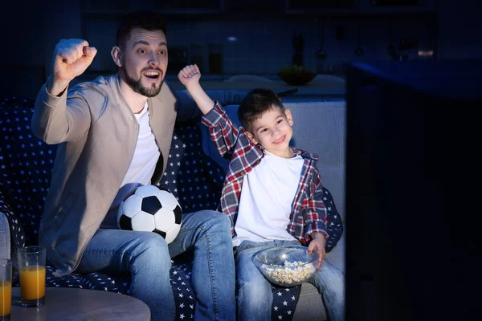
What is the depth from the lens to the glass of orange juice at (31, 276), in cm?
153.2
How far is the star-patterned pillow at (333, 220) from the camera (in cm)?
242.6
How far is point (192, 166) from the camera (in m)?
2.416
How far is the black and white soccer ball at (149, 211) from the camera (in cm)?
199.0
